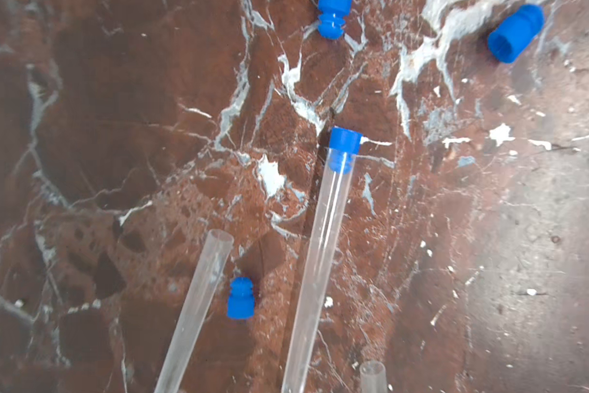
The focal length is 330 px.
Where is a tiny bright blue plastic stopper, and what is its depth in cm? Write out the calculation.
Pixel: (240, 307)
Endpoints: (240, 319), (242, 277)
Size in the image = √((242 − 240)² + (319 − 277)²) = 42 px
Real size ≈ 2.3 cm
Distance = focal length × real size / size in the image = 330 × 2.3 / 42 = 18.1 cm
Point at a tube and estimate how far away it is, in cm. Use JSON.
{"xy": [218, 246], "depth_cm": 19.1}
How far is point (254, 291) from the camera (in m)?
0.203
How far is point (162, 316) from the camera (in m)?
0.216
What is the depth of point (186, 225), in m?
0.200
